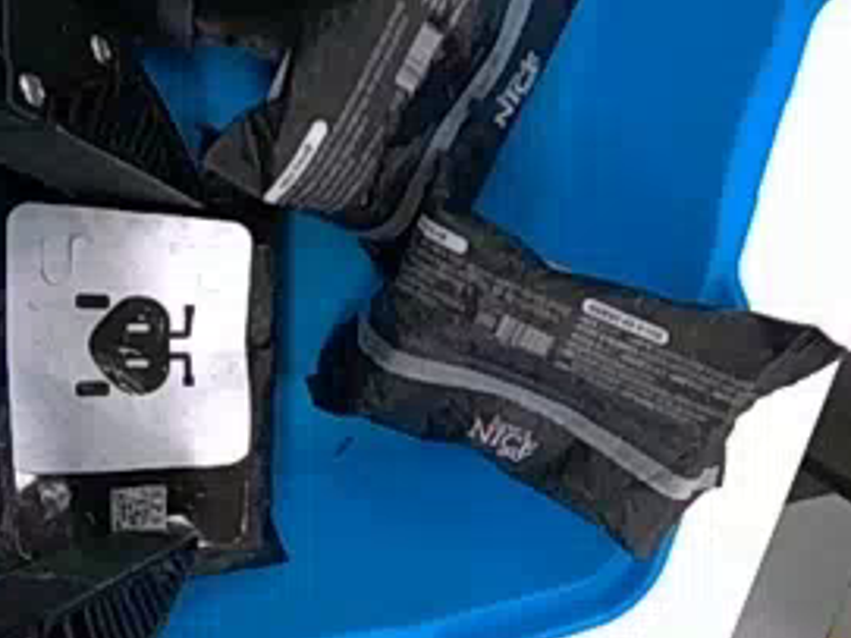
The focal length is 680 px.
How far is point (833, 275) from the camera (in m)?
0.325
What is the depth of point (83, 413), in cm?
16.8
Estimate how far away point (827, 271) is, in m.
0.323
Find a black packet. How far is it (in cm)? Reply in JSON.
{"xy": [529, 363], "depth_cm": 18.0}
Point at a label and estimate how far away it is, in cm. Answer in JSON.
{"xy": [130, 400], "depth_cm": 17.2}
